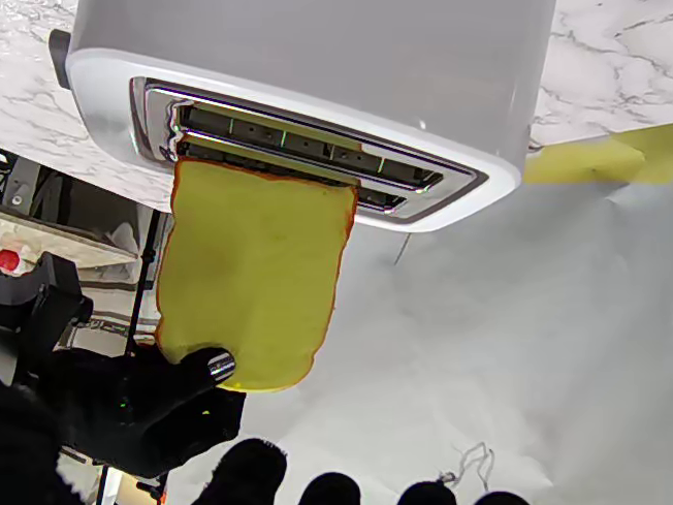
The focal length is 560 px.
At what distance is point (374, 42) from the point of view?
9.66 inches

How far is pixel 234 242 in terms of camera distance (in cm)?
32.3

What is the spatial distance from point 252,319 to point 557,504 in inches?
24.72

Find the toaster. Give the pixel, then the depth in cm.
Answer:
(315, 37), 23.8 cm

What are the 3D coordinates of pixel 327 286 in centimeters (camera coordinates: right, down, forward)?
(-0.6, 2.1, 33.0)

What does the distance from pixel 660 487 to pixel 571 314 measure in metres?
0.240

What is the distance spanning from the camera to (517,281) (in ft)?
2.788

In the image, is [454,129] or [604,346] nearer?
[454,129]

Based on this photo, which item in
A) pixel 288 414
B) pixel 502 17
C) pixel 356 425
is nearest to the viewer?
pixel 502 17

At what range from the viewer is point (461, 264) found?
89.3cm

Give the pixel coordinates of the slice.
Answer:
(249, 273)

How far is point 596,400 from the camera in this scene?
0.778 metres

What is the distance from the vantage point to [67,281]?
0.276 m

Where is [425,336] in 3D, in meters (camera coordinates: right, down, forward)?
(0.136, 0.132, 0.886)

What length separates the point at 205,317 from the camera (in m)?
0.322

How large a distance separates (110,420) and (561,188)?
2.414ft

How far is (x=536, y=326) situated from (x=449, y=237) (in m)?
0.190

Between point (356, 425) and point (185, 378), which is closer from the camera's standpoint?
point (185, 378)

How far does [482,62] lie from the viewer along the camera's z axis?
0.864 ft
